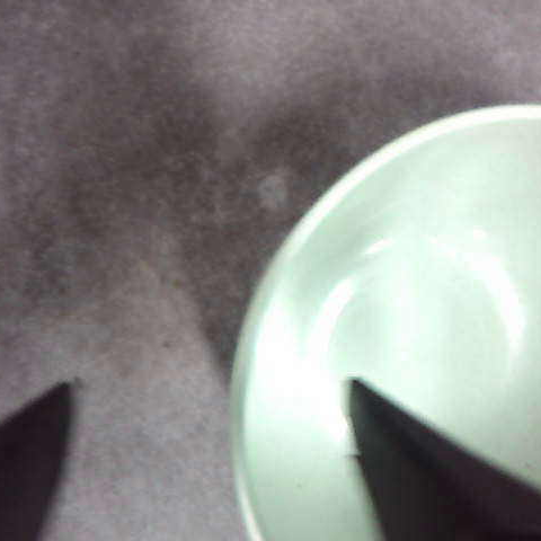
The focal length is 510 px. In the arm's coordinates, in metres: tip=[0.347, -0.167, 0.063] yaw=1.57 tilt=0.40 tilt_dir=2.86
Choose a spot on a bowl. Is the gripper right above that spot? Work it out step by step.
Bowl: pixel (417, 282)
Going straight down, the gripper lands at: (215, 394)
Error right in the image ≈ 0.065 m
Error up in the image ≈ 0.027 m
Image right, in the arm's axes = (cos(yaw), sin(yaw)) = (cos(1.57), sin(1.57)) = (0.001, 1.000)
Image up, in the arm's axes = (-sin(yaw), cos(yaw)) = (-1.000, 0.001)
Move = error right × image right + error up × image up = 0.065 × (0.001, 1.000) + 0.027 × (-1.000, 0.001) = (-0.027, 0.065) m
Target = tip + move = (0.347, -0.167) + (-0.027, 0.065) = (0.320, -0.102) m
Length of the move = √((-0.027)² + 0.065²) = 0.070 m
Lined up (within 0.02 m)? 0.070 ≥ 0.02, so no
